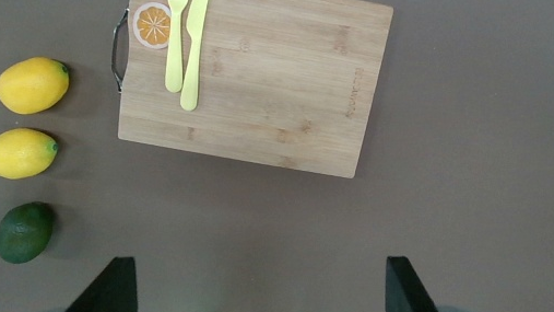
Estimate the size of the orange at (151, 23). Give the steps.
Real size ~ 5.6 cm
Opposite edges: (151, 2), (151, 48)
Size in pixels = 48 - 2 = 46 px
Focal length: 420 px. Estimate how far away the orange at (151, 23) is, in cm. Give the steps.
Distance from the camera = focal length * real size / size in pixels = 420 * 5.6 / 46 = 51.1 cm
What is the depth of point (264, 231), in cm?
61.2
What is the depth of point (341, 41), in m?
0.538
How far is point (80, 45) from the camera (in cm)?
54.2
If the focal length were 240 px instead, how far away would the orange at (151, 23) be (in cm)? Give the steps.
Distance from the camera = focal length * real size / size in pixels = 240 * 5.6 / 46 = 29.2 cm
